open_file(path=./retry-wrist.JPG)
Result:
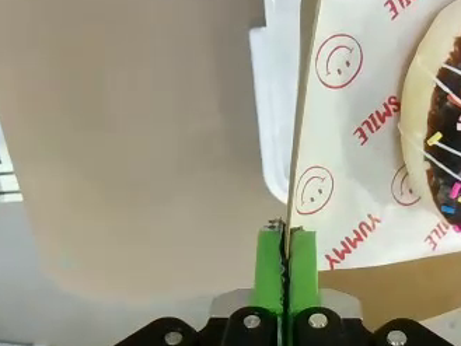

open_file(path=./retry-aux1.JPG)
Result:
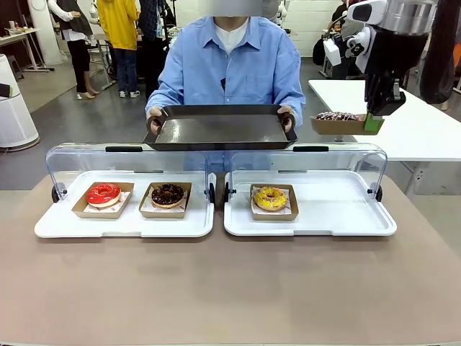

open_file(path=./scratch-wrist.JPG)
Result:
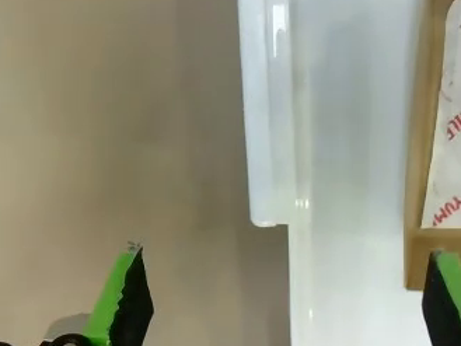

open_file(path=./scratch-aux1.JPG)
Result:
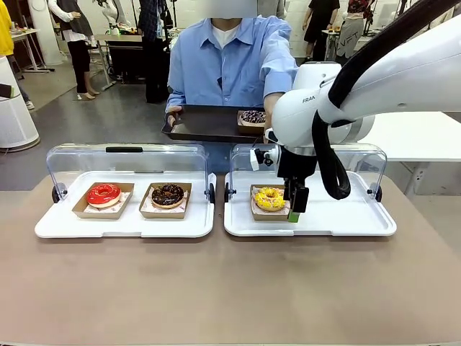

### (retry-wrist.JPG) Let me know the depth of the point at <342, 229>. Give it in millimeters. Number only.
187

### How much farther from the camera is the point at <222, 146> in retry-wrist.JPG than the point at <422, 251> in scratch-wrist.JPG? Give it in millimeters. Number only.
285

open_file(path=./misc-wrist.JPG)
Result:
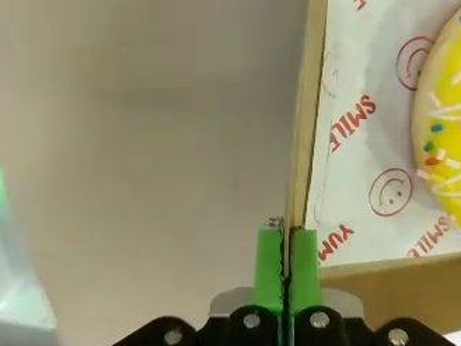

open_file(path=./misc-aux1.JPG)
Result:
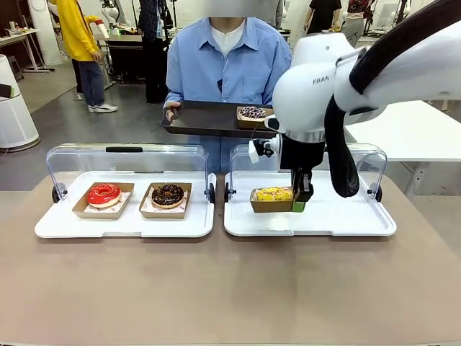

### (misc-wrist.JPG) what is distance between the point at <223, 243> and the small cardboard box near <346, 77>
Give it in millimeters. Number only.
214

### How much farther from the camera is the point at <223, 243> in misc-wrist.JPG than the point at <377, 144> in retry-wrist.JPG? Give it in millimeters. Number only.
172

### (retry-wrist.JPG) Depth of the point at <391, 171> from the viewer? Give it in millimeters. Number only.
183

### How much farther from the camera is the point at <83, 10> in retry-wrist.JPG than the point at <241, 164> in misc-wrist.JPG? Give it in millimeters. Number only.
123

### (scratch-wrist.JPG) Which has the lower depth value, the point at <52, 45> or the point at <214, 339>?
point at <52, 45>

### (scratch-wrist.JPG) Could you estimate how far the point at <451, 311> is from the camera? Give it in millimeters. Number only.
109

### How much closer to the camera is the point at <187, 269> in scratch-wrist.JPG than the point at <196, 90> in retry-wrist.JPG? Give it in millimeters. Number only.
203

